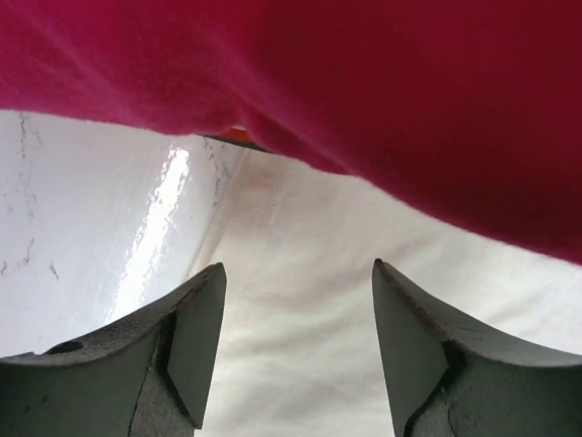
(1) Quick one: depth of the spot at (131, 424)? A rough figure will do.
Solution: around 7 cm
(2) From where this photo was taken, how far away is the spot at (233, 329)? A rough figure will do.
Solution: around 20 cm
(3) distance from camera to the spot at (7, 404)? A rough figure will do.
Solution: around 5 cm
